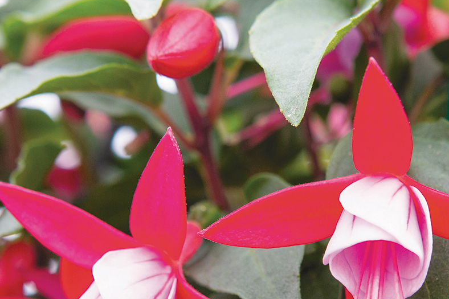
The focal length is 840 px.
What's the 3D distance the red sepal at column 284, row 216 to the spot at column 376, row 93? A rough figure will do.
Answer: about 0.04 m
Looking at this photo, what's the depth of the spot at column 161, row 225? A rough figure will do.
Answer: about 0.22 m
From where this photo was taken, how far away is the red sepal at column 284, row 216? A rough figure will do.
Answer: about 0.21 m
What's the camera's distance to the fuchsia flower at column 375, row 230? A rough figure will do.
Answer: about 0.20 m
